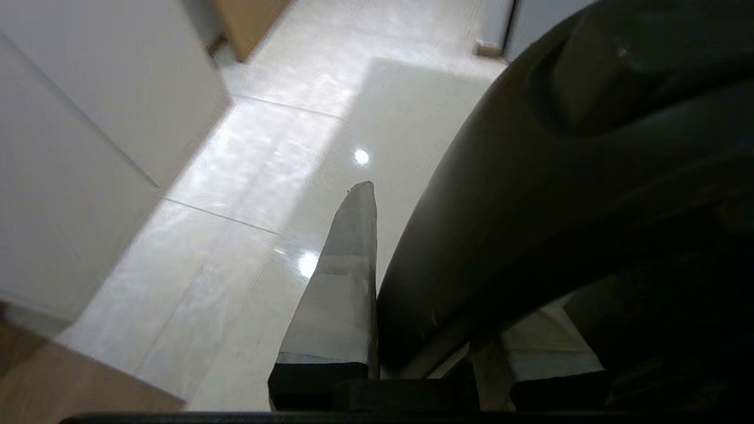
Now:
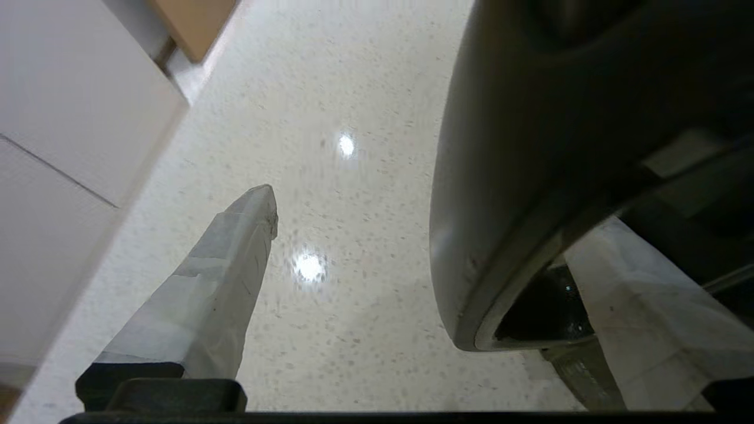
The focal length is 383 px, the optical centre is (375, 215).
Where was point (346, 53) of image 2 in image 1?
[429, 138]
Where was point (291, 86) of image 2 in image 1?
[389, 156]
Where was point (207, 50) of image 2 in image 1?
[251, 51]
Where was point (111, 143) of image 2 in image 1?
[164, 128]
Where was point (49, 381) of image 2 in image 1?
[229, 336]
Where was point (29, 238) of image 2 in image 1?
[87, 204]
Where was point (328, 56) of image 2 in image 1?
[417, 138]
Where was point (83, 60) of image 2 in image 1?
[157, 53]
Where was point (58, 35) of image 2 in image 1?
[142, 30]
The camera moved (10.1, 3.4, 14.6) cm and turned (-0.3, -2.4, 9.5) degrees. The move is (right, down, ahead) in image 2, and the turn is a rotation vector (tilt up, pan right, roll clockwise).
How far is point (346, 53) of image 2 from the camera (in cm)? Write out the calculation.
Match in image 1: (429, 138)
Lens distortion: small
Without the rotation = (429, 138) rotated by (0.3, 2.4, -9.5) degrees = (432, 126)
Disparity in x = 432 - 346 = 86 px
Pixels from centre = 432 - 375 = 57 px
Depth = (focal length * move right - pixels from centre * move ahead) / disparity = (383 * 10.1 - 57 * 14.6) / 86 = (3868.3 - 832.2) / 86 = 3036.1 / 86 = 35.3 cm
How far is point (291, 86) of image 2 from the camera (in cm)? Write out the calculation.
Match in image 1: (389, 156)
Lens distortion: small
Without the rotation = (389, 156) rotated by (0.3, 2.4, -9.5) degrees = (395, 151)
Disparity in x = 395 - 291 = 104 px
Pixels from centre = 395 - 375 = 20 px
Depth = (focal length * move right - pixels from centre * move ahead) / disparity = (383 * 10.1 - 20 * 14.6) / 104 = (3868.3 - 292) / 104 = 3576.3 / 104 = 34.4 cm
